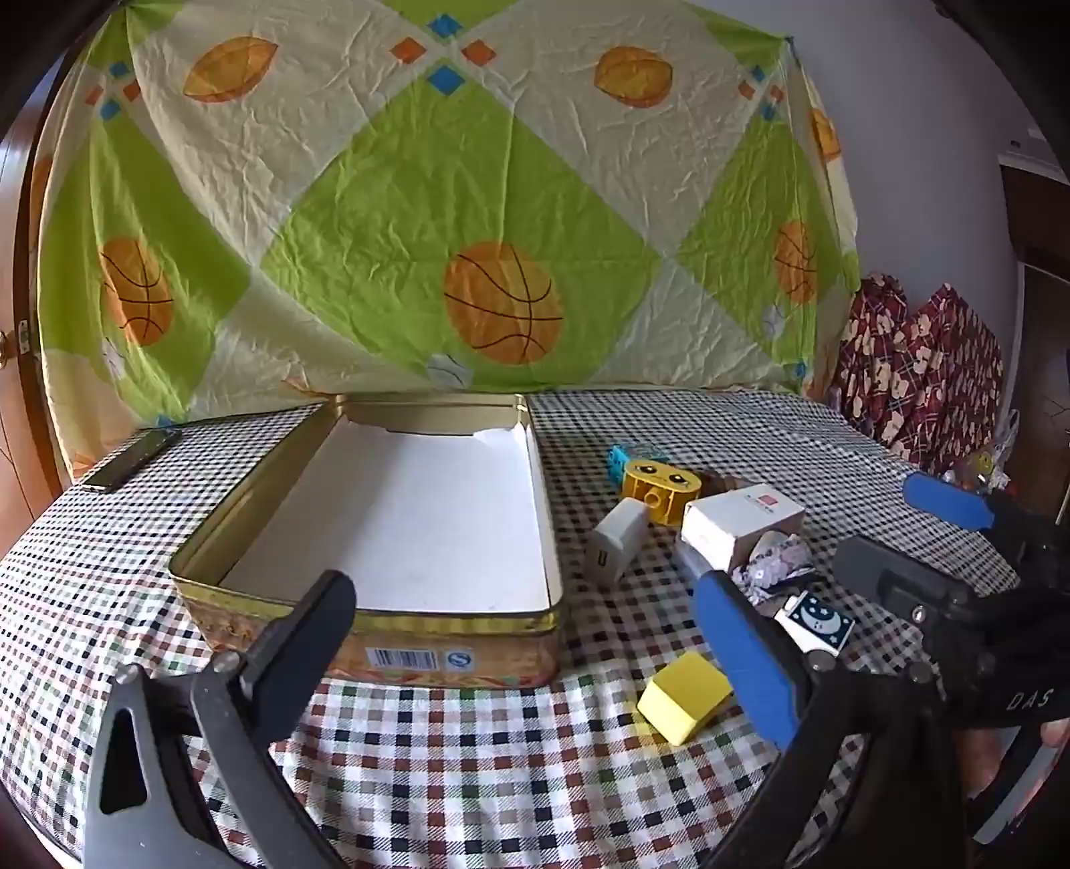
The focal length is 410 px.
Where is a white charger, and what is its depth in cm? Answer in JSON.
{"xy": [614, 541], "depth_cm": 21.5}
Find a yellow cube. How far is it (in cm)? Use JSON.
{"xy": [685, 692], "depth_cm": 13.5}
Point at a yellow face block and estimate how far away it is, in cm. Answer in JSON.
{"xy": [663, 486], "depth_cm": 28.6}
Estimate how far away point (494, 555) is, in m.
0.245
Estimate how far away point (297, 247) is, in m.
0.382
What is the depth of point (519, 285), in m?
0.475
